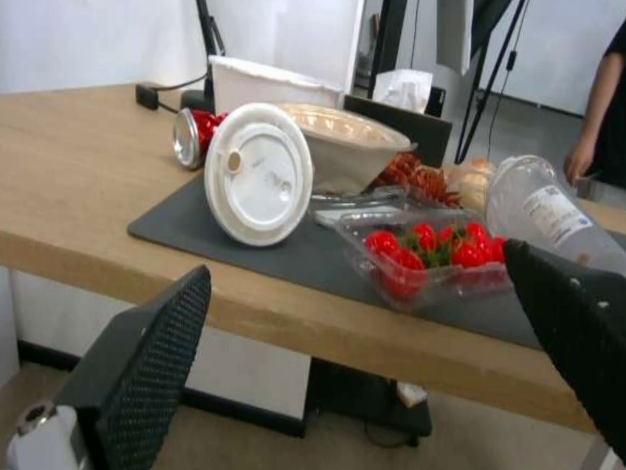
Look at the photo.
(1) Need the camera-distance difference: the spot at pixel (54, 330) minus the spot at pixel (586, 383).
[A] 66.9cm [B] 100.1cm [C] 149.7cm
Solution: B
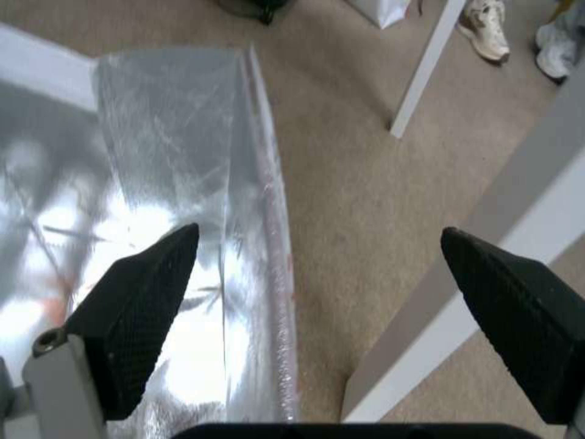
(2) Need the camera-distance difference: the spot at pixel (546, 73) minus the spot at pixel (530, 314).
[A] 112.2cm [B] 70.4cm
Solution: A
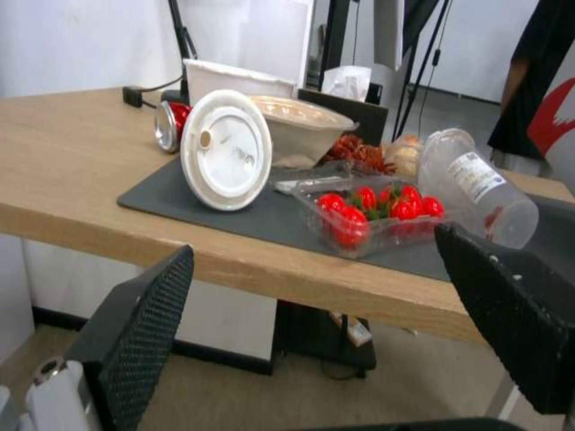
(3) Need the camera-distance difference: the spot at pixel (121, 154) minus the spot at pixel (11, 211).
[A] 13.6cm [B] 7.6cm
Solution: A
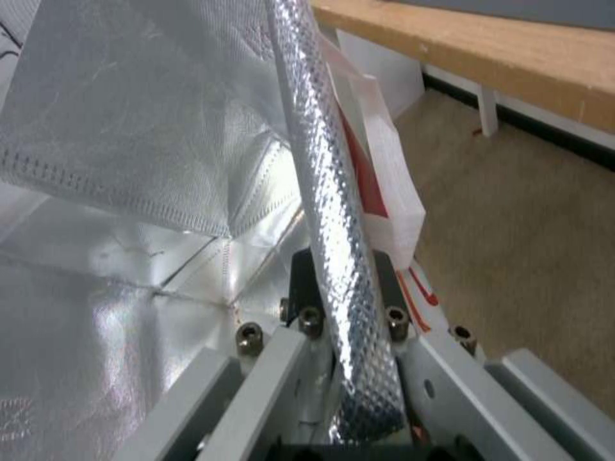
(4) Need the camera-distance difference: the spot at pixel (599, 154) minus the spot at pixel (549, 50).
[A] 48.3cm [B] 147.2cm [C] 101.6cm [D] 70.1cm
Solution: D
